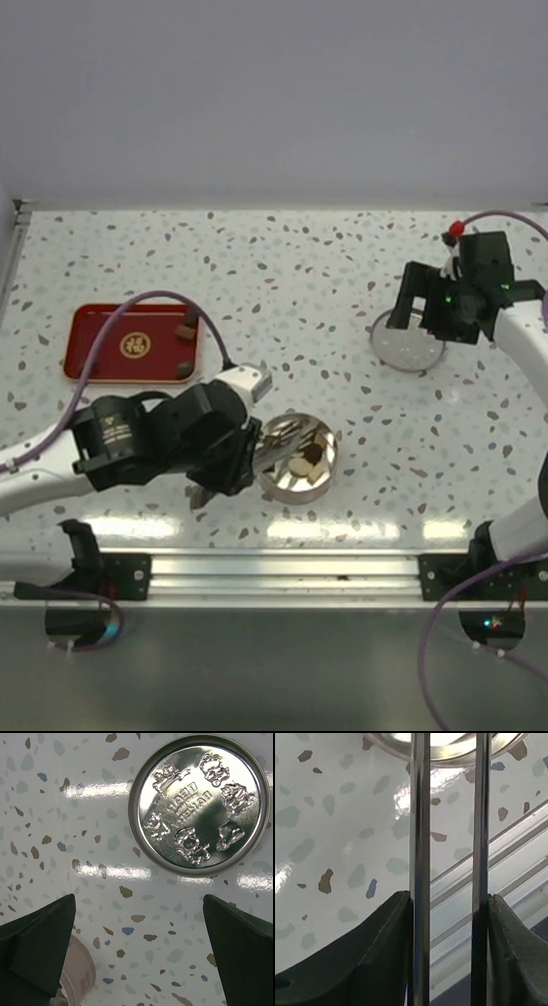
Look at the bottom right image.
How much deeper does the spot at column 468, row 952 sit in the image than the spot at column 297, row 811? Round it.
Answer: Approx. 5 cm
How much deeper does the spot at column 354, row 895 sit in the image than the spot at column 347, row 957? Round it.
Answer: Approx. 23 cm
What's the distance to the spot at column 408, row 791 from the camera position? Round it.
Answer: Approx. 30 cm
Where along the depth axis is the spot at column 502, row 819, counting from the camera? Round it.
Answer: Approx. 32 cm
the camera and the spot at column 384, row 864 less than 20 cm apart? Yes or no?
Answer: No
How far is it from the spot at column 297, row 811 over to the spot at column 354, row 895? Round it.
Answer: Approx. 7 cm
